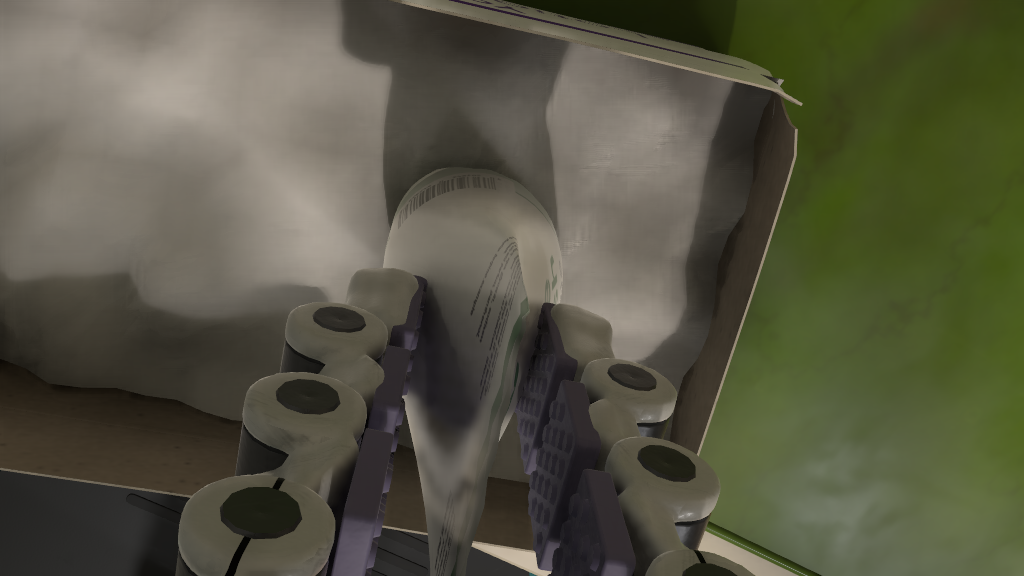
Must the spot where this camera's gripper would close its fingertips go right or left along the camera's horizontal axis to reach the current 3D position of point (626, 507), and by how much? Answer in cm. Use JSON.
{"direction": "right", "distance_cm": 2.0}

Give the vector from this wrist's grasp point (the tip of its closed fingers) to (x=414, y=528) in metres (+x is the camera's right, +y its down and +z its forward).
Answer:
(-0.015, 0.037, 0.054)

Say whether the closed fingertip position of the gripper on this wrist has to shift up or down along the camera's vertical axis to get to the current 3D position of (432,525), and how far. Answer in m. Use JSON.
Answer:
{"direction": "down", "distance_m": 0.021}

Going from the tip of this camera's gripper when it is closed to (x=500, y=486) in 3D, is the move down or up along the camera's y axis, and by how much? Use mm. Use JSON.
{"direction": "down", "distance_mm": 34}

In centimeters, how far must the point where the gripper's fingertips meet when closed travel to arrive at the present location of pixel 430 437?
1.0

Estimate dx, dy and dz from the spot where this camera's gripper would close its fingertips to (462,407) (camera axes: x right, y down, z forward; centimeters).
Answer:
(-0.1, 0.1, -1.4)

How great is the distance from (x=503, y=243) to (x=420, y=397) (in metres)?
0.037

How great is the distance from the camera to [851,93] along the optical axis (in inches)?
9.69

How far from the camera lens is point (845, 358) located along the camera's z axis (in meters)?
0.276

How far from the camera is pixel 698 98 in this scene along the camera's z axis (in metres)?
0.202

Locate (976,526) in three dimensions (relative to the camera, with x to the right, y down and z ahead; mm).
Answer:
(155, 80, 302)

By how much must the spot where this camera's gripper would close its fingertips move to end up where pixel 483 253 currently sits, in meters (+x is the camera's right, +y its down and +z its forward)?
(0.002, -0.023, -0.009)

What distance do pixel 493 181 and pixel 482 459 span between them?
0.098m

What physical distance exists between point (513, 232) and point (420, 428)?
0.041m

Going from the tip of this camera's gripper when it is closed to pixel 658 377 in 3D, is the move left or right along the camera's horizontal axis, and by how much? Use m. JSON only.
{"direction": "right", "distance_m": 0.030}

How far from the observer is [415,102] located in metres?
0.204

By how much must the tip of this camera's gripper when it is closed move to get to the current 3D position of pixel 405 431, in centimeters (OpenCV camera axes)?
(-2.2, 2.1, 9.1)

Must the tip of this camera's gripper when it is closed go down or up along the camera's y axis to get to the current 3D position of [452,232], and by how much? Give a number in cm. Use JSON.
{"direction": "up", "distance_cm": 2.7}

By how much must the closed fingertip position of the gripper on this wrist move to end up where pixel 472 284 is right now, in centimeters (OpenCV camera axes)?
(0.1, -1.8, -0.9)

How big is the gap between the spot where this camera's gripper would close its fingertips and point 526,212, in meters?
0.045
